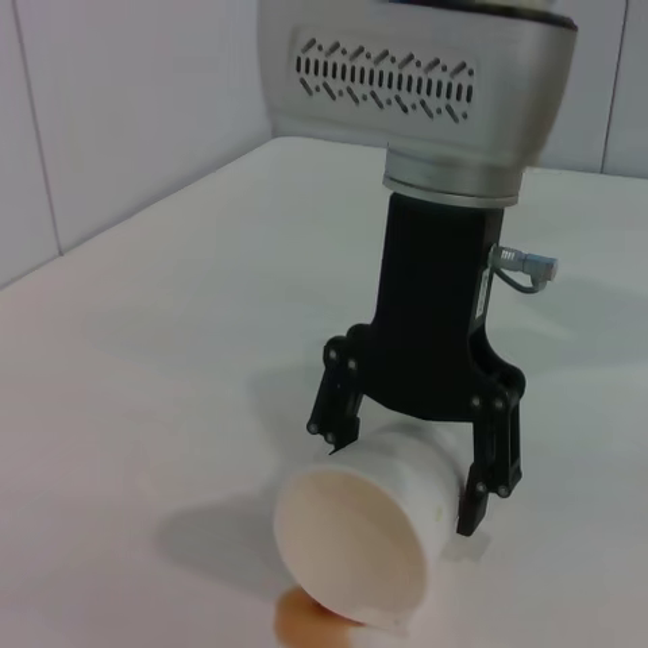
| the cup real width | 2.5 inches |
